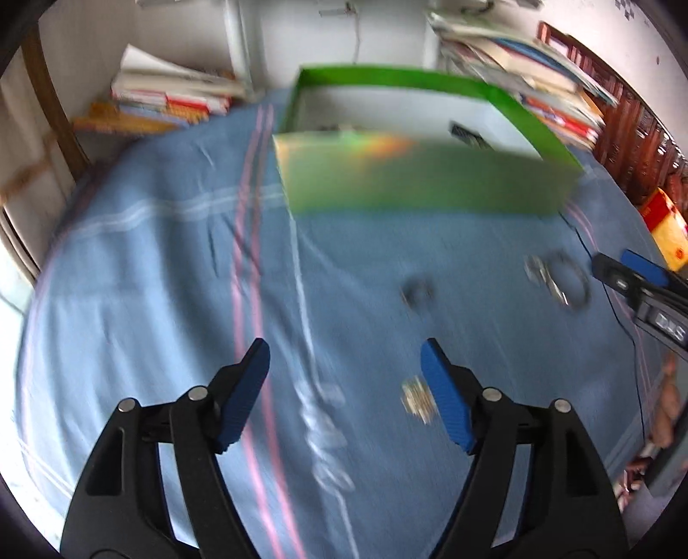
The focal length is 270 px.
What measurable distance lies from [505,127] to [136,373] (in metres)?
0.482

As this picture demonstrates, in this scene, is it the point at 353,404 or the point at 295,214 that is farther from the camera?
the point at 295,214

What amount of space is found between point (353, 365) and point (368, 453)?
2.17 inches

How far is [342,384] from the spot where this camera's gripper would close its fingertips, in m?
0.034

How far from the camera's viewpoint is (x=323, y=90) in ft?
0.926

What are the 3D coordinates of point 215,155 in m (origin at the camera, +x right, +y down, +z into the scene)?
(-0.153, -0.141, 0.268)

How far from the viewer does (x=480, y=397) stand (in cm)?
7.0

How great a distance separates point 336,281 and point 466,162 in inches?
5.06

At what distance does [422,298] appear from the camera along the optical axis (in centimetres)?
17.4

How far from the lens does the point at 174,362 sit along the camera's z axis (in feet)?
0.484

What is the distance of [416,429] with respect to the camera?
130mm

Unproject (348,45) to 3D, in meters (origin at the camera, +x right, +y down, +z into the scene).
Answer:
(0.010, -0.445, 0.376)

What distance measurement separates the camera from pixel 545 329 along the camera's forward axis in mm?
158

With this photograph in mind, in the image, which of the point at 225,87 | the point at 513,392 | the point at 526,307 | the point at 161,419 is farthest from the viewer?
the point at 225,87

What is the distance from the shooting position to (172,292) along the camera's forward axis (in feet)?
0.569

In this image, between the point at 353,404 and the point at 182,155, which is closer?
the point at 353,404

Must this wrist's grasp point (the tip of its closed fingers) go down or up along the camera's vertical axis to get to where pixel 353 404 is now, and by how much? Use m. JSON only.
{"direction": "down", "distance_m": 0.041}

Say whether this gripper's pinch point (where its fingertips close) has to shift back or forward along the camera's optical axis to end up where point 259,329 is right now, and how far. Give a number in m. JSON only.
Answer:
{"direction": "forward", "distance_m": 0.033}

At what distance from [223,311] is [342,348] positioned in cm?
8.6

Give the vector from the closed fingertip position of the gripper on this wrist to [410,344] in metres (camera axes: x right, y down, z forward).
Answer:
(0.042, 0.010, 0.028)

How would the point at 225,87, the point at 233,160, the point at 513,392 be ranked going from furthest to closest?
1. the point at 225,87
2. the point at 233,160
3. the point at 513,392

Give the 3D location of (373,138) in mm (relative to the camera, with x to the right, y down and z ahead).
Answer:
(19, -85, 151)

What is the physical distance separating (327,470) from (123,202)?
0.354 meters

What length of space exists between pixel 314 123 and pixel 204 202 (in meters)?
0.164

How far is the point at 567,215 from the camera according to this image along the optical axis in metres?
0.220

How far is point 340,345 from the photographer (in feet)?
0.521
